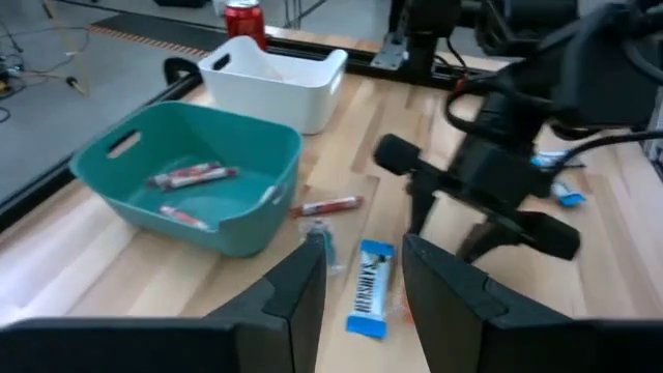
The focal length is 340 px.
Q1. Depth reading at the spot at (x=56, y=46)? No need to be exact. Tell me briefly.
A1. Looks like 269 cm.

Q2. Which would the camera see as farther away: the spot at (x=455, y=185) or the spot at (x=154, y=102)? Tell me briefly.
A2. The spot at (x=154, y=102) is further.

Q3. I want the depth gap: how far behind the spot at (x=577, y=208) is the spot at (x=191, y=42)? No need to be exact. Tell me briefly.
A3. 242 cm more distance.

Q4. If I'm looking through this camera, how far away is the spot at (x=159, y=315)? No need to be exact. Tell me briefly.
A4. Maybe 29 cm.

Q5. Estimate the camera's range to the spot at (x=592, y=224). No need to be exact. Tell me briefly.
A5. That's 39 cm.

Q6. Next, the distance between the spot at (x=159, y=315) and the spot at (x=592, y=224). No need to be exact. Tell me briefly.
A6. Close to 47 cm.

